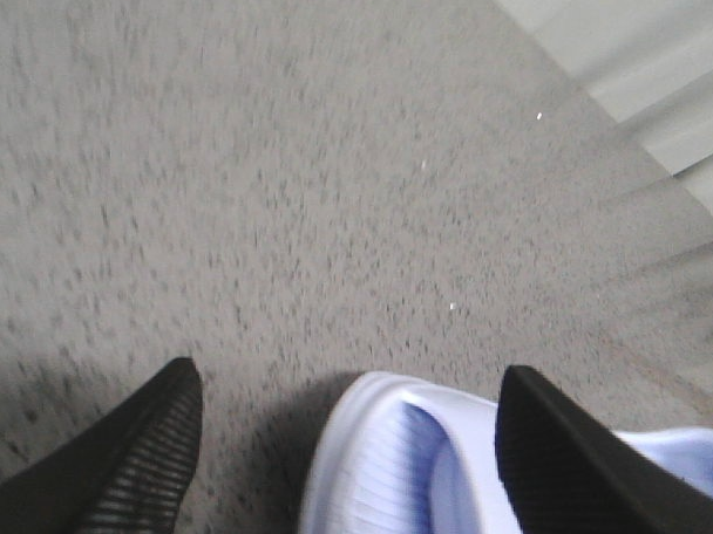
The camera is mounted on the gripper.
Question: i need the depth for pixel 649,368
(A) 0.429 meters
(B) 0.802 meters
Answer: (A) 0.429 meters

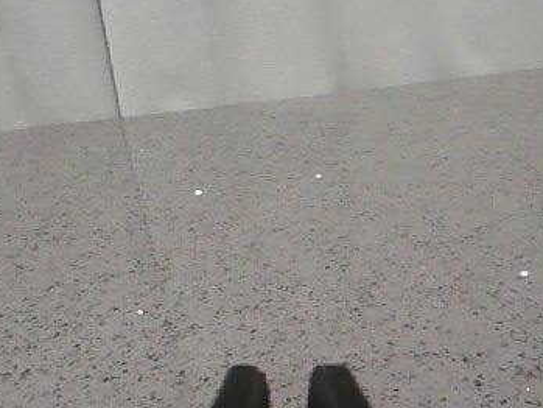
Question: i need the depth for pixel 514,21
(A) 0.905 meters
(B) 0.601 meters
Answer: (B) 0.601 meters

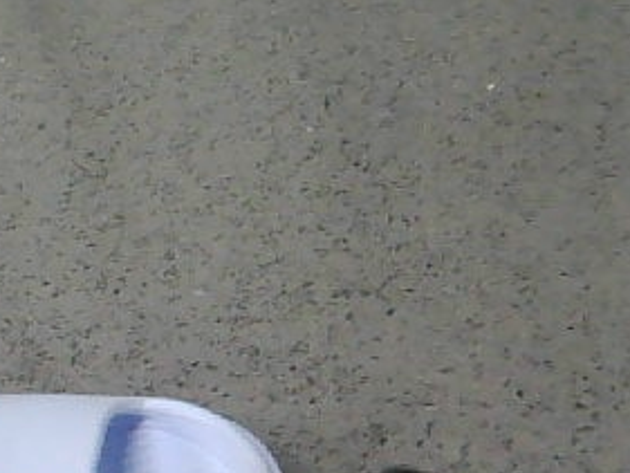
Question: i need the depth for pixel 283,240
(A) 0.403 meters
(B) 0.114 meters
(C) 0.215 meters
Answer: (A) 0.403 meters

